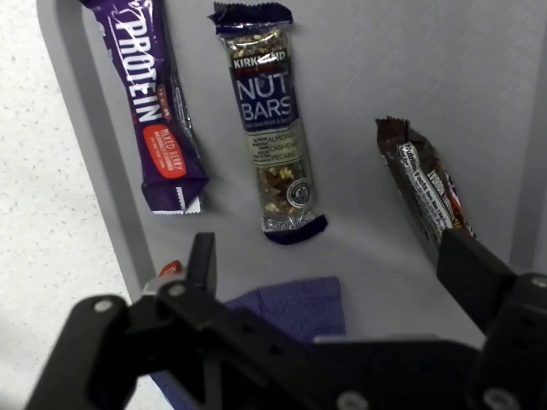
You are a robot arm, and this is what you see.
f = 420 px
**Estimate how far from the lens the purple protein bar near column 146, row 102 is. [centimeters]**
23.8 cm from the camera.

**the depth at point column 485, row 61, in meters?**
It's roughly 0.250 m from the lens.

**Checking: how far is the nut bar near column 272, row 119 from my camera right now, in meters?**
Approximately 0.252 m.

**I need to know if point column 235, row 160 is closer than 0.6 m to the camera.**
yes

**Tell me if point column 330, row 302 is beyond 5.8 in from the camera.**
yes

